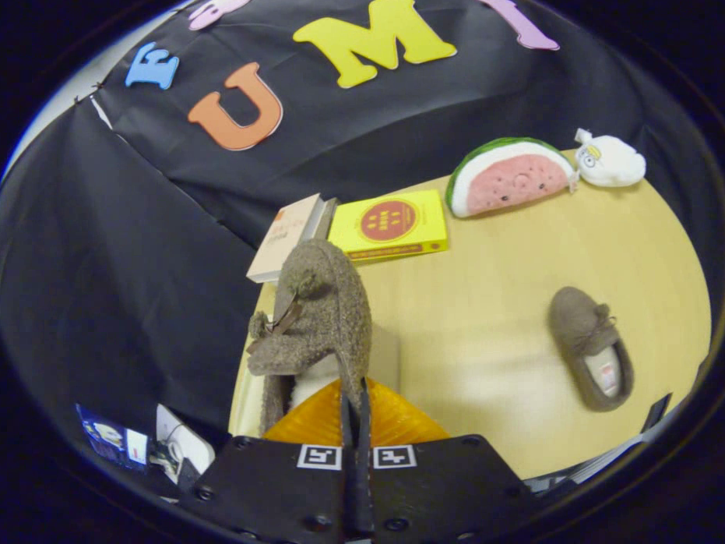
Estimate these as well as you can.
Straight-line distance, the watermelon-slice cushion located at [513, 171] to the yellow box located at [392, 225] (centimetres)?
About 29.4 centimeters.
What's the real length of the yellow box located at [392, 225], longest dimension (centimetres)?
About 26.2 centimeters.
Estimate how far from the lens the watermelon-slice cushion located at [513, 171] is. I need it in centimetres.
About 39.2 centimeters.
